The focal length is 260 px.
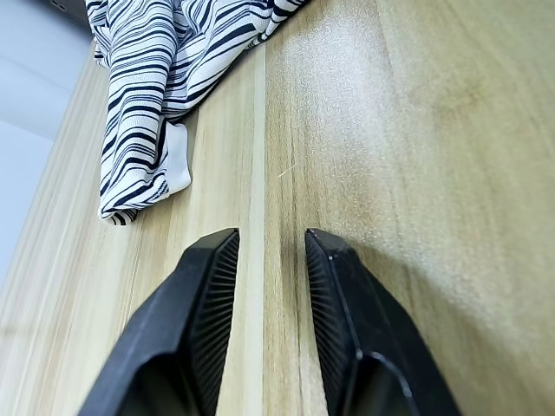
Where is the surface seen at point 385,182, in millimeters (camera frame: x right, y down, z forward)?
(40, -15, 98)

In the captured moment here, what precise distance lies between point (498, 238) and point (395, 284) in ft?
0.10

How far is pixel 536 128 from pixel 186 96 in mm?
217

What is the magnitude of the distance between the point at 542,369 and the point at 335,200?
0.253ft

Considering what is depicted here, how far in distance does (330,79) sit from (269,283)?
4.16 inches

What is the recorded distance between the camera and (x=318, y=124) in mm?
129

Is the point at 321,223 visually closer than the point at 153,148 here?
Yes

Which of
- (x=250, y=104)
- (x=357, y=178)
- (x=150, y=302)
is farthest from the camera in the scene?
(x=250, y=104)

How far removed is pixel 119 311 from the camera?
0.674 feet

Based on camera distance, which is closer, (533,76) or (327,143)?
(533,76)

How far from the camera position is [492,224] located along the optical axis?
7.5cm

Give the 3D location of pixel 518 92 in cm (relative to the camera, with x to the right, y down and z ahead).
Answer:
(7.3, -4.0, 8.0)

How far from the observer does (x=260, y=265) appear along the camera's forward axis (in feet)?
0.42

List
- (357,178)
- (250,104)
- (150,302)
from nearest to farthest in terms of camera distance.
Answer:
(150,302) < (357,178) < (250,104)

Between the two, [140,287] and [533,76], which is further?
[140,287]

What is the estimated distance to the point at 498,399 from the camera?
6.5 centimetres

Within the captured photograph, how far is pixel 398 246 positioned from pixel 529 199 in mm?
36

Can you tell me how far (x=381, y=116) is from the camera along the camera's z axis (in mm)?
107

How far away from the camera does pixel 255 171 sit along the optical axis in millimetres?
153

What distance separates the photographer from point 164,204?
0.21 m

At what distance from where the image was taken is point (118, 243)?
0.24 meters

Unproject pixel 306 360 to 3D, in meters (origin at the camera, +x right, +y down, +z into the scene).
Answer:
(0.010, 0.053, 0.101)

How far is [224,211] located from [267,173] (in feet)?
0.13
